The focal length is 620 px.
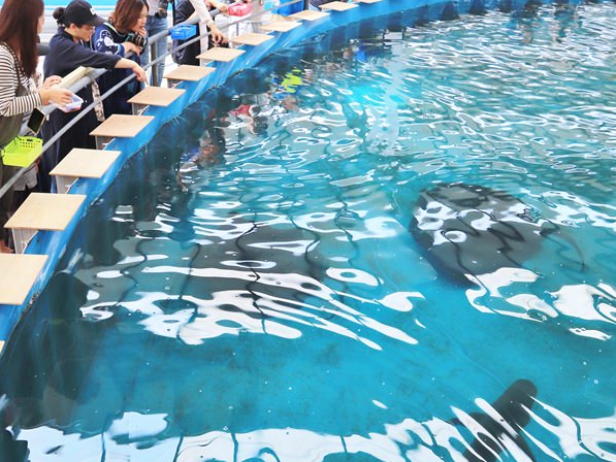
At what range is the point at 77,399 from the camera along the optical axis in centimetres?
359

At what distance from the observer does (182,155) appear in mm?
6826

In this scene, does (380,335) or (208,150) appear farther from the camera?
(208,150)

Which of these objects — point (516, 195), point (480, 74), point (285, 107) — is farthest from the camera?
point (480, 74)

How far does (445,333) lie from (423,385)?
61cm

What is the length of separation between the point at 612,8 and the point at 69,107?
15032mm

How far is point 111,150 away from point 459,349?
144 inches

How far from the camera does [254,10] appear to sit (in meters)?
10.1

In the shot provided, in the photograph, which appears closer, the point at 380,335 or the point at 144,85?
the point at 380,335

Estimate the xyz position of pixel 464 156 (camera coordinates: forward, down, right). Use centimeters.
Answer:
(742, -85, 177)

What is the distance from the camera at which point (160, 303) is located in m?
4.48

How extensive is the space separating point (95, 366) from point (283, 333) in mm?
1306

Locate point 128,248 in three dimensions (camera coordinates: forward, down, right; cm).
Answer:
(507, 14, -150)

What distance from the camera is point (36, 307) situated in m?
4.24

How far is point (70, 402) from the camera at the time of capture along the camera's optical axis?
11.7 ft

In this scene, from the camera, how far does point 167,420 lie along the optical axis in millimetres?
3542

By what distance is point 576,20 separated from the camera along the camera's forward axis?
14.3 m

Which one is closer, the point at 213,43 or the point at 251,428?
the point at 251,428

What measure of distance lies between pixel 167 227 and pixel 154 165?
1.34 meters

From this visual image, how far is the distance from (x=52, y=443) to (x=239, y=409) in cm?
110

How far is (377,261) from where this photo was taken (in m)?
5.33

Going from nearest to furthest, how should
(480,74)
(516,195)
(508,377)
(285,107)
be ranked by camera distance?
(508,377)
(516,195)
(285,107)
(480,74)

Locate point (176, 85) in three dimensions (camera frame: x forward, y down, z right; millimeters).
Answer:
(7763, -1833, -1653)
